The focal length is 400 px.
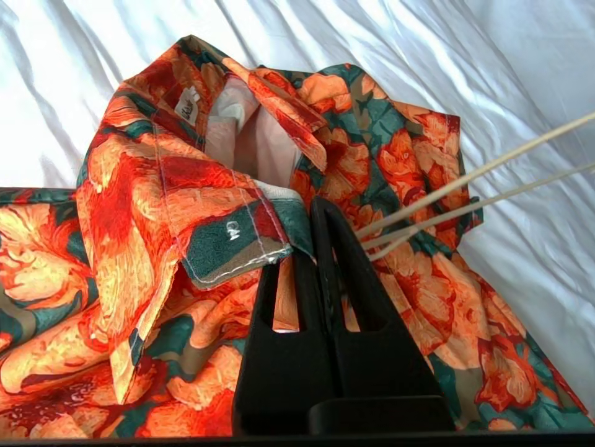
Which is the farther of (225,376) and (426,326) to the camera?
(426,326)

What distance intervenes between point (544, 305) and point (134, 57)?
1.559ft

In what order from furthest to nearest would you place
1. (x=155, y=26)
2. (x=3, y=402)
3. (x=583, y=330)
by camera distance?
(x=583, y=330), (x=155, y=26), (x=3, y=402)

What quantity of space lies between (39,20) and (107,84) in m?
0.070

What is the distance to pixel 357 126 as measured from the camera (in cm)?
41.3

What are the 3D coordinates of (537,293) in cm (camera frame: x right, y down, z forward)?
(25.8, 7.6, 44.8)

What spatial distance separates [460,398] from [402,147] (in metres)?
0.233

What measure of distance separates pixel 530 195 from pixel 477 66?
18.8 cm

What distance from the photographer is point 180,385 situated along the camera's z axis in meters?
0.254

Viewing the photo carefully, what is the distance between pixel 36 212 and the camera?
0.700ft

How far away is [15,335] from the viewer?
21.5 centimetres

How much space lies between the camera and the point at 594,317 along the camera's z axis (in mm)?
475

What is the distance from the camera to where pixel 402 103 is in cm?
45.1

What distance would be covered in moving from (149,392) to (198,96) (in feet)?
0.658

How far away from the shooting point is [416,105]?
457 mm

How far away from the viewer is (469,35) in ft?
1.881

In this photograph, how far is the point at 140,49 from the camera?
333mm

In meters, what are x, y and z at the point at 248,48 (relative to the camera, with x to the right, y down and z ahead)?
(-0.047, -0.168, 0.385)

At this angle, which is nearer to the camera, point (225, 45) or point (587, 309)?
point (225, 45)

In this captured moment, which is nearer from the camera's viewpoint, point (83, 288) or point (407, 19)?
point (83, 288)

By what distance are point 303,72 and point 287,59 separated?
0.022 metres

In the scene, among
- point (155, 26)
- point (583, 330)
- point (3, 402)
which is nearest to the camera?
point (3, 402)

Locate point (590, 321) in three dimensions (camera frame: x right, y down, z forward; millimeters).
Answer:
(331, 111, 473)
